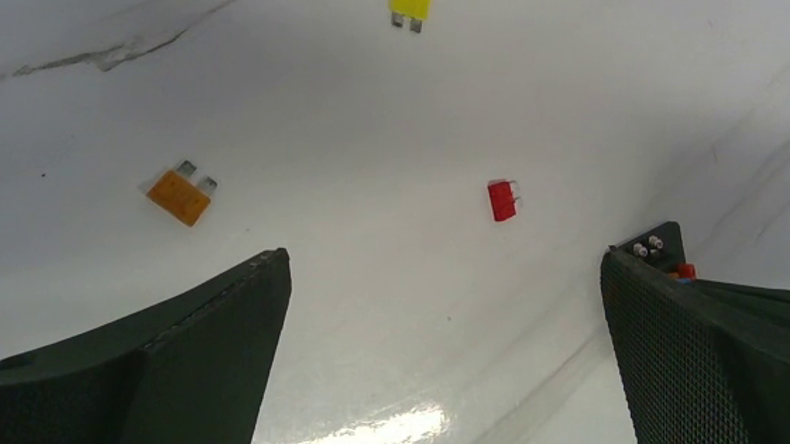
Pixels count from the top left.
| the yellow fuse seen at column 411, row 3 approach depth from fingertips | 15 centimetres. |
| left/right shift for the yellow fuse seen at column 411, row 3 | 1 centimetre to the left. |
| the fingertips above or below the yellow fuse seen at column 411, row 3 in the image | Below. |
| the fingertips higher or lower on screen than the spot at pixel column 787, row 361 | Higher. |
